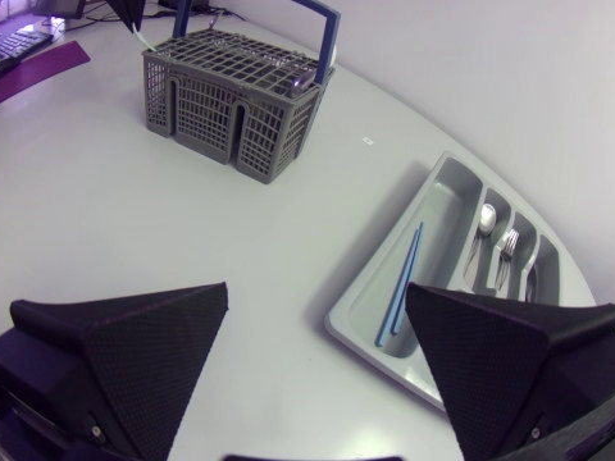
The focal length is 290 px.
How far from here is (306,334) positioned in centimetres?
25.4

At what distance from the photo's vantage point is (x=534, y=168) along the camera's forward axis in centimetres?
51.6

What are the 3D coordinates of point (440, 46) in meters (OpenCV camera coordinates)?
(0.300, -0.418, 0.518)

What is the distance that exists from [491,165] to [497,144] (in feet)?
0.194

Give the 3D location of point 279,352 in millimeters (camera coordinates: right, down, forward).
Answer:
(-25, 106, 237)

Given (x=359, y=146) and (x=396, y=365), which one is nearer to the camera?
(x=396, y=365)

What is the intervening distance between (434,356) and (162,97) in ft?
1.244

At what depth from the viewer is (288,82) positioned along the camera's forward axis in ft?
0.925

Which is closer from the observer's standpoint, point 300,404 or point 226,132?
point 300,404

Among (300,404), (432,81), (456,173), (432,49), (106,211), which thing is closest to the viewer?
(300,404)

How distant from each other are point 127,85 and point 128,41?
0.290 metres

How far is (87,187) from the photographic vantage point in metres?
0.273

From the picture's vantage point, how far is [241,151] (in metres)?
0.324

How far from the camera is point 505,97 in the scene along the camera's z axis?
485mm

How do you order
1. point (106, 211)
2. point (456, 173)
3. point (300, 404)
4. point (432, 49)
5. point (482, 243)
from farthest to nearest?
1. point (432, 49)
2. point (456, 173)
3. point (482, 243)
4. point (106, 211)
5. point (300, 404)

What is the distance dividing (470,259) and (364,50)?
58.5 cm

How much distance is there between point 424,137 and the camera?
559mm

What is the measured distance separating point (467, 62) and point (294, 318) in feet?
2.076

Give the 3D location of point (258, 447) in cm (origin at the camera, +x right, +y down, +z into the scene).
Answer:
(-4.1, 17.2, 18.1)

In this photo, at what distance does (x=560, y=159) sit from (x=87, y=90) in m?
0.993

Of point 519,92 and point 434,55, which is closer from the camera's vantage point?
point 519,92

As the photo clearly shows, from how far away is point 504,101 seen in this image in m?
0.493

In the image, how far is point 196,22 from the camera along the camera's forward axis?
70.4 centimetres
